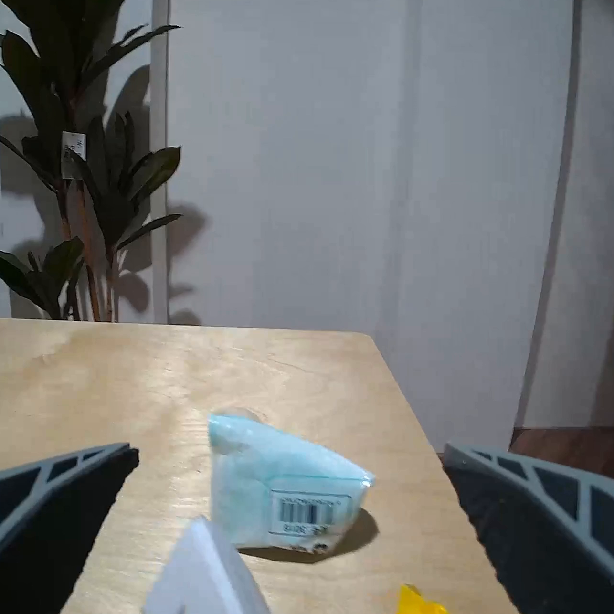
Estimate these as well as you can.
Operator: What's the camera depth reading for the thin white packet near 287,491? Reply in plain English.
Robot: In this image, the depth of the thin white packet near 287,491 is roughly 217 mm.
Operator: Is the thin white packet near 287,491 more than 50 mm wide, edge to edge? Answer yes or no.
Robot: yes
